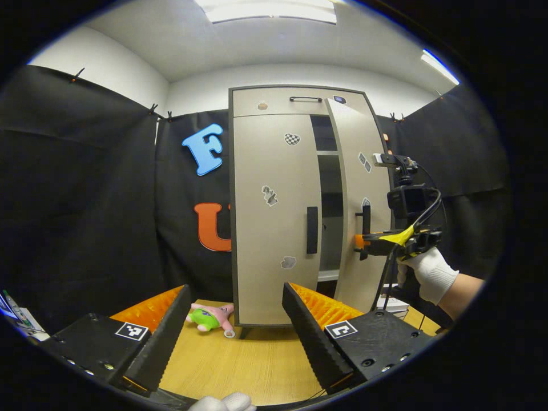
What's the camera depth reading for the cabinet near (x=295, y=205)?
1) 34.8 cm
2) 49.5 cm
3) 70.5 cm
2
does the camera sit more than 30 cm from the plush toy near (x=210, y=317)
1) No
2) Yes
2
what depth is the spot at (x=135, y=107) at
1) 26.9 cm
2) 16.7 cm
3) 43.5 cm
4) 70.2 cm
4
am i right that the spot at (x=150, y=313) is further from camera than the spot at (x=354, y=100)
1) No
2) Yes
1
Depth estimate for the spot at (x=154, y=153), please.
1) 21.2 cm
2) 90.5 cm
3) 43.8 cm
2
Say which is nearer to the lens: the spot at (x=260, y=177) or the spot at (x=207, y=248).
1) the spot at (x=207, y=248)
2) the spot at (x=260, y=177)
2
